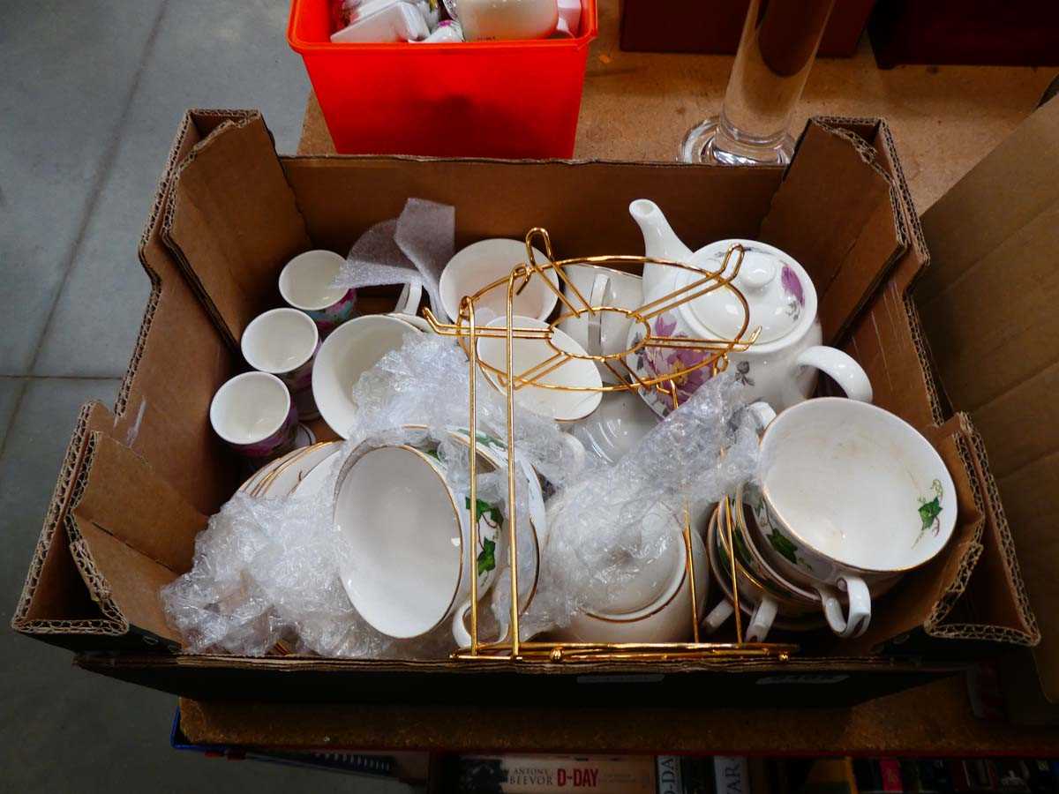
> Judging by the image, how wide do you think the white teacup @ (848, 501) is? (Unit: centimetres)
11.2 cm
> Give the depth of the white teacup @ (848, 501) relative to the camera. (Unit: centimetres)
53.7 cm
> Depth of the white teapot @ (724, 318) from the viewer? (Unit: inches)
20.8 in
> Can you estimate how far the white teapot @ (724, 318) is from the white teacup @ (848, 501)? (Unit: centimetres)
13.0 cm
